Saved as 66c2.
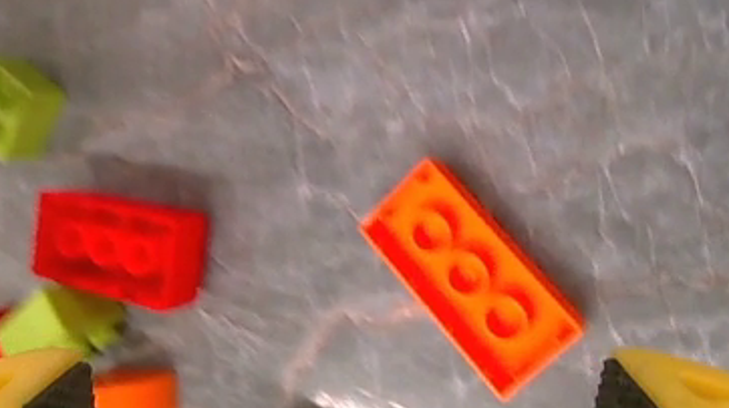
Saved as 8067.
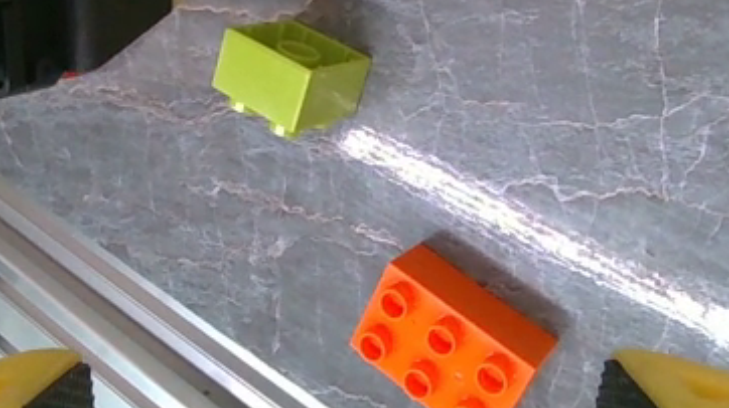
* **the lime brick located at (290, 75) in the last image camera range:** 8 inches.
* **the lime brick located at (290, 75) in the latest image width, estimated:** 2 inches.
